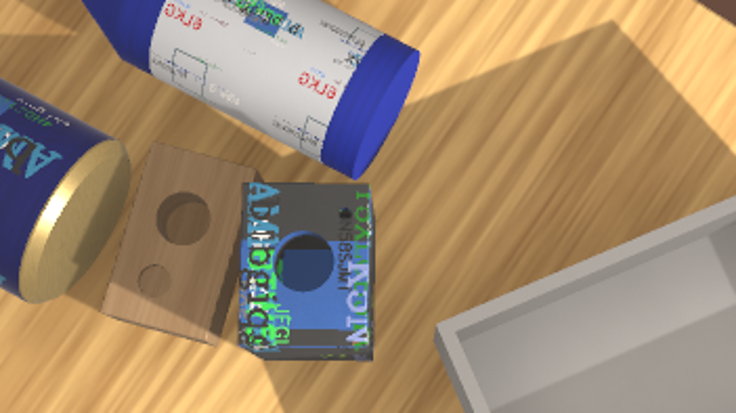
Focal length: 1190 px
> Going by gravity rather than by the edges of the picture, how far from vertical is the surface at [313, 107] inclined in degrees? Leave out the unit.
56
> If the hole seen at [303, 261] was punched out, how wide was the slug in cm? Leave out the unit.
2.3
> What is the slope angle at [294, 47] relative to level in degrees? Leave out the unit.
1
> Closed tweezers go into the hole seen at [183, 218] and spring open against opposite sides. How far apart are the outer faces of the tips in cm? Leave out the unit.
2.2
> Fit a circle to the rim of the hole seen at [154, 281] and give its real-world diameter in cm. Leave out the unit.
1.4
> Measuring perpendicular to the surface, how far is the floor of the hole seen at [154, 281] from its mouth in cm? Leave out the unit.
0.4
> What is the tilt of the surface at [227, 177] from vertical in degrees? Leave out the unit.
90
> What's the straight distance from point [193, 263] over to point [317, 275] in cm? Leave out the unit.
5.8
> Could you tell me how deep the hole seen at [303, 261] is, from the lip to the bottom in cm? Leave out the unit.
1.8
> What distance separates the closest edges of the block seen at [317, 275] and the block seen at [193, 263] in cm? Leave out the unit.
0.5
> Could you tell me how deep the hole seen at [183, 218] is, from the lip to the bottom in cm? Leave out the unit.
2.1
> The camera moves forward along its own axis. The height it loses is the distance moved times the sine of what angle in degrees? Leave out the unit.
78
